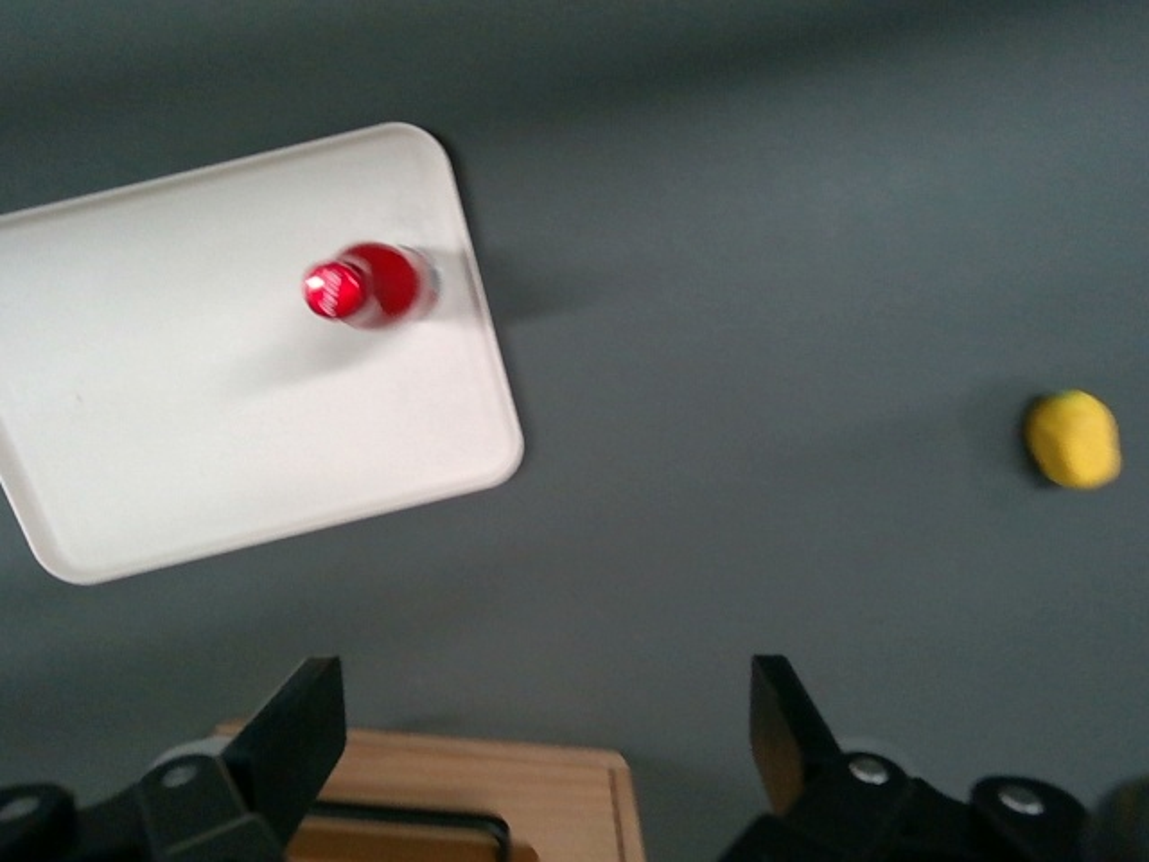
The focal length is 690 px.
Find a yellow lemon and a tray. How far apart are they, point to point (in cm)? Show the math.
Yellow lemon: pixel (1072, 439), depth ≈ 52.7 cm
Tray: pixel (216, 413), depth ≈ 50.8 cm
Offset across the image ≈ 64.7 cm
Depth offset = 52.7 - 50.8 = 1.9 cm
Distance = sqrt(offset across the image^2 + depth offset^2) = sqrt(64.7^2 + 1.9^2) = 64.7 cm
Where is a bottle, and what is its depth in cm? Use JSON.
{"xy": [367, 288], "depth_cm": 33.6}
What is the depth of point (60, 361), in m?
0.492
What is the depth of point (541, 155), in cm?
48.8
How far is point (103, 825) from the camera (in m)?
0.094
